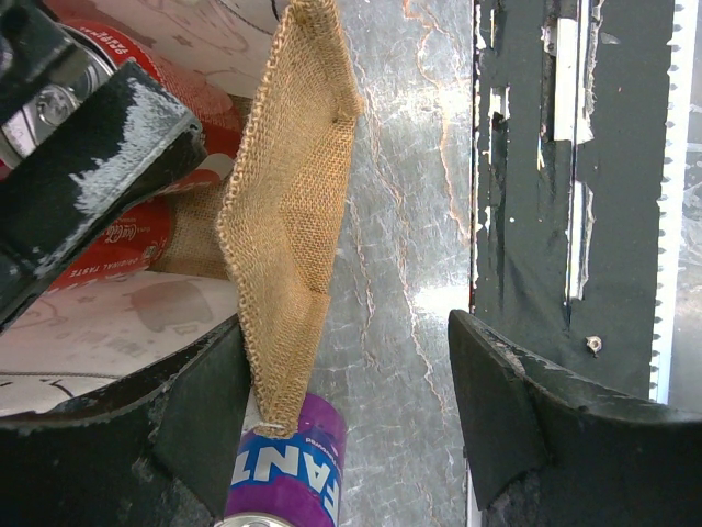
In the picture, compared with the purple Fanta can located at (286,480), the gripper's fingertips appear higher.
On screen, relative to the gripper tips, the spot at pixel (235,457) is lower.
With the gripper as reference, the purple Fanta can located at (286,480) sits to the left.
